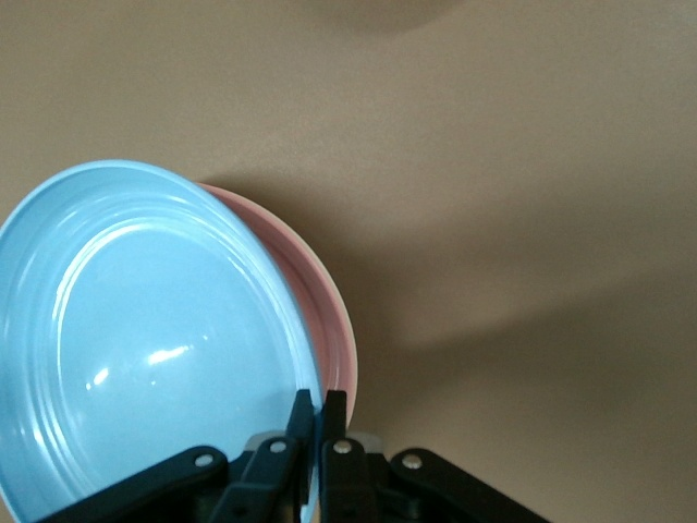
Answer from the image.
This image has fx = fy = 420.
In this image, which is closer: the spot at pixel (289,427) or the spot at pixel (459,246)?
spot at pixel (289,427)
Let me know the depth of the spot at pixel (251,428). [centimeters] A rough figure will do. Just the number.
18
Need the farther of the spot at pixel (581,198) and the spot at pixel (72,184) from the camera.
spot at pixel (581,198)
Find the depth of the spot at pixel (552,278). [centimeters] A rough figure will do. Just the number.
22
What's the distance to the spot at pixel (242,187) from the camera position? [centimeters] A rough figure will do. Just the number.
24
